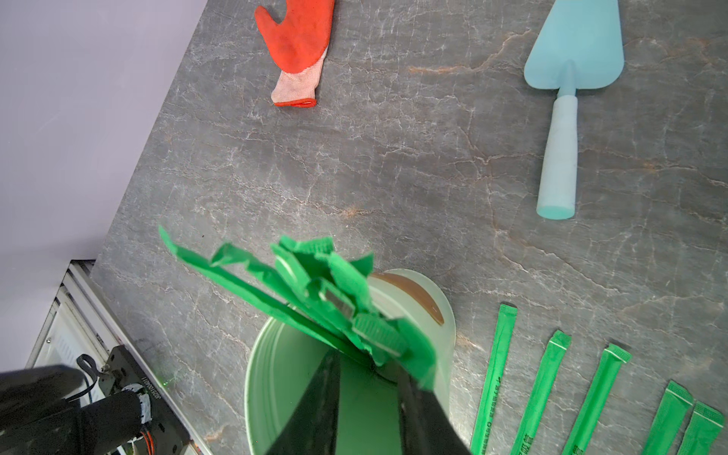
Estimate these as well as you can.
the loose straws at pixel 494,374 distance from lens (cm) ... 22.8
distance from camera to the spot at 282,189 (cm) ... 33.5
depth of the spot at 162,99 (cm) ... 46.0
